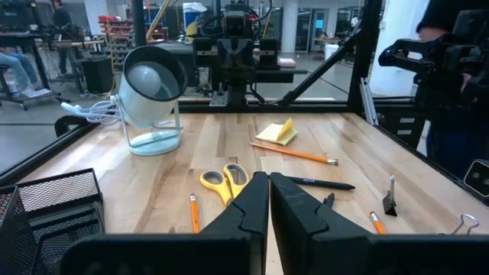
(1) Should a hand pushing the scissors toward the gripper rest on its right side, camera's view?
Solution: no
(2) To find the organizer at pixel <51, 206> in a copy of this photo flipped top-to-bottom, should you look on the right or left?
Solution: left
